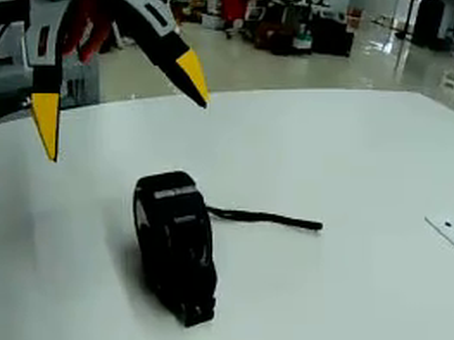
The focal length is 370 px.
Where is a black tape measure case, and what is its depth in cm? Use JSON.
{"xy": [168, 204], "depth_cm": 24.8}
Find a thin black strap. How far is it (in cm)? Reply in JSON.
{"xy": [221, 213], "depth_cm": 37.2}
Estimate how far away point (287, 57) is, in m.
4.367
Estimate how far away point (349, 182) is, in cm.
47.2
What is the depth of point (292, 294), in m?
0.303
